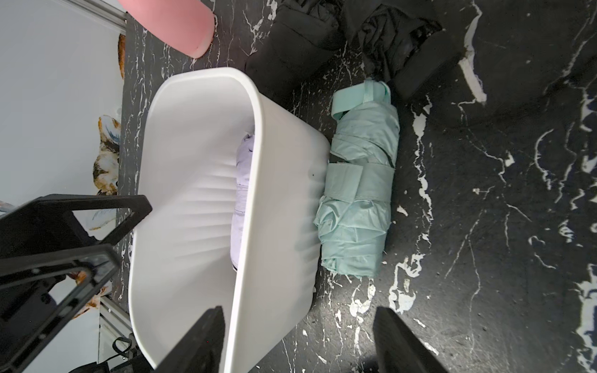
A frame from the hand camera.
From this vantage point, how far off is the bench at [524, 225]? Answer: 18.1 centimetres
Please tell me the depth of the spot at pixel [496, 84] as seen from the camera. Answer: 19.3 centimetres
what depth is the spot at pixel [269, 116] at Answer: 16.1 centimetres
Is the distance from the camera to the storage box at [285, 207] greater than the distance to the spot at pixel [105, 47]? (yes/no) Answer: no
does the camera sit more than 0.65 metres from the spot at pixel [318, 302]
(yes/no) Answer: no
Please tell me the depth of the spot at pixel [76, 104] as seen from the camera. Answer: 61.8 centimetres
